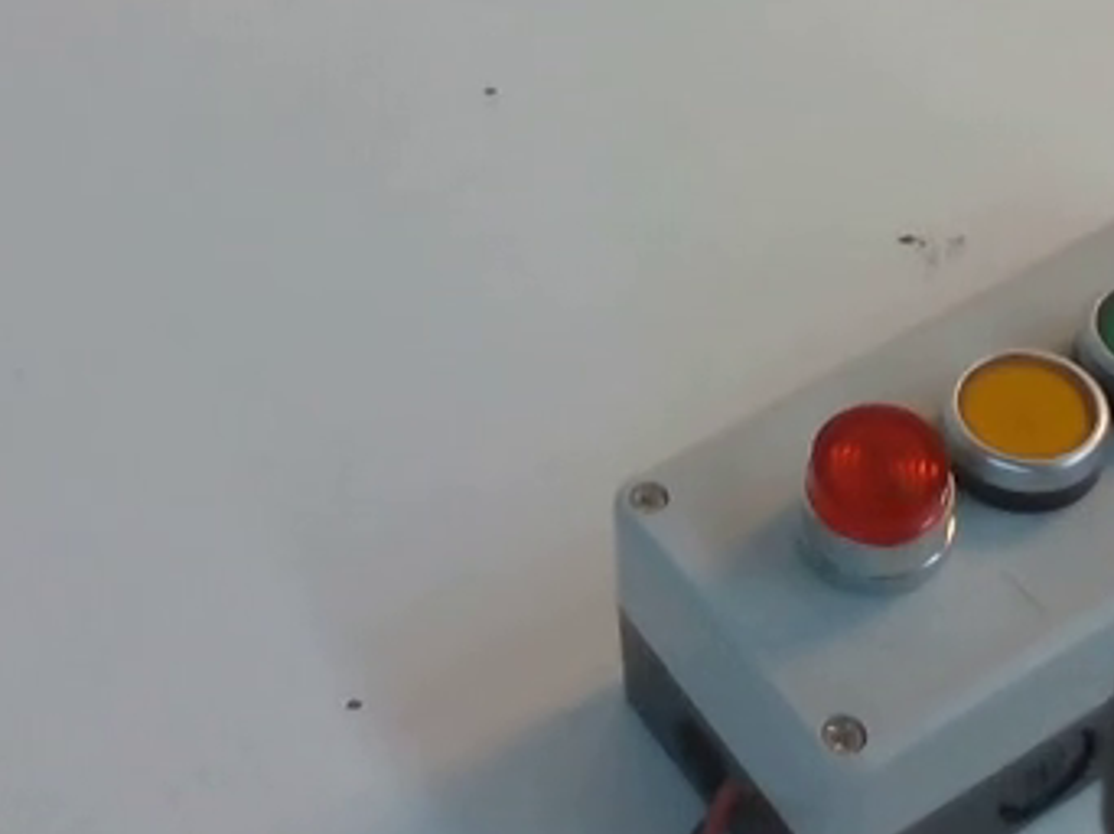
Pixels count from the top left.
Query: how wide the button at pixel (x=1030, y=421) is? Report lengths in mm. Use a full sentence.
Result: The button at pixel (x=1030, y=421) measures 29 millimetres across.
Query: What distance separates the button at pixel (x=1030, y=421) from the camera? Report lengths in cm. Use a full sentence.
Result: From the viewpoint of this photo, the button at pixel (x=1030, y=421) is 35.1 centimetres away.
